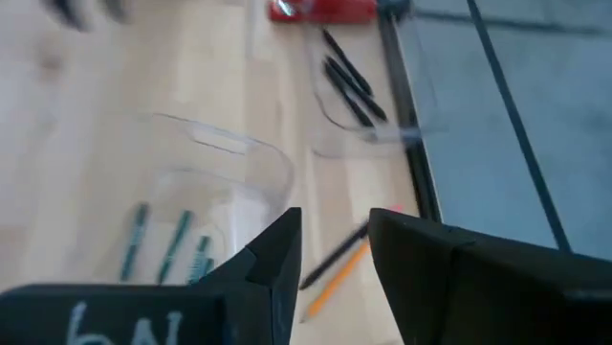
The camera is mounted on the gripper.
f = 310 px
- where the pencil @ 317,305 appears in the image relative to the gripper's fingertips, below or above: below
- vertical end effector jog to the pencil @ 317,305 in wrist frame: down by 0.228 meters
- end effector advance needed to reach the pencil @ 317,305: 0.200 meters
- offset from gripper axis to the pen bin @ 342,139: right by 0.043 meters / down by 0.064 meters
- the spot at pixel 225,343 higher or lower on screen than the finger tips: lower
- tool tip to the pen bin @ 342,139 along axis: 0.363 meters
